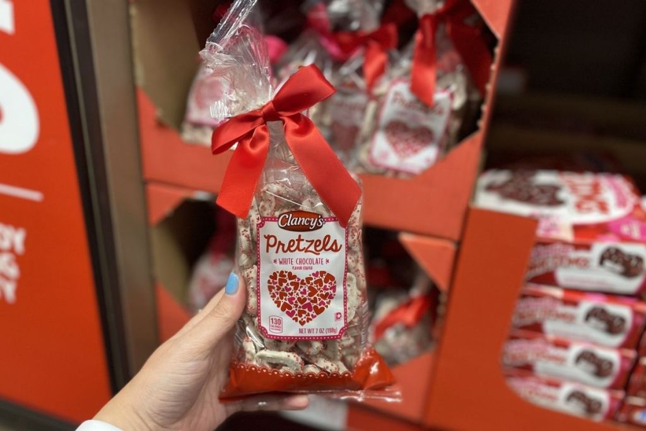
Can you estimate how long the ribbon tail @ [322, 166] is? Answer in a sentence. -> In the real world, the longest dimension of the ribbon tail @ [322, 166] is about 0.092 m.
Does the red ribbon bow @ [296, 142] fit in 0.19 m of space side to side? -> Yes.
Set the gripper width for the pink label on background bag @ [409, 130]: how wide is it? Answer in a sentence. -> Edge to edge, the pink label on background bag @ [409, 130] spans 0.073 m.
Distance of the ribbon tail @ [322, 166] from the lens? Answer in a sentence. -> The distance from the camera to the ribbon tail @ [322, 166] comes out to 0.518 m.
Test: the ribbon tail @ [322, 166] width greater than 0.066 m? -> No.
